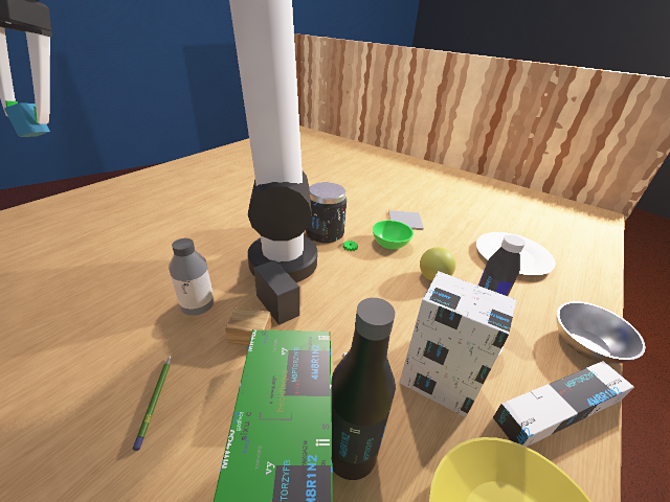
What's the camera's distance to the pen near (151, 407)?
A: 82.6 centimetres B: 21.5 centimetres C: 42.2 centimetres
C
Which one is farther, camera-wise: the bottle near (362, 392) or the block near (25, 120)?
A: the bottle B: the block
B
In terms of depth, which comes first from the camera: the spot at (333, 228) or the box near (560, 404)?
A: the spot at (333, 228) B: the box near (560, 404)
B
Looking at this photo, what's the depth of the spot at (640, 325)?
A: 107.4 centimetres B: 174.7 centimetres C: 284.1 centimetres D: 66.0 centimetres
B
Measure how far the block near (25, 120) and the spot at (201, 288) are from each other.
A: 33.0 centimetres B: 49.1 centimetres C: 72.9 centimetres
A
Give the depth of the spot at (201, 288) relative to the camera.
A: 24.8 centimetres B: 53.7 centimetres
B
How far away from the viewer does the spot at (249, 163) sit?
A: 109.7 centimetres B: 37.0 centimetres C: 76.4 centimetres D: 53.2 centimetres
A
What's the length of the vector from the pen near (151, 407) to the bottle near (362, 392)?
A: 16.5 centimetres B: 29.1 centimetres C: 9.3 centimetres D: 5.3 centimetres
B
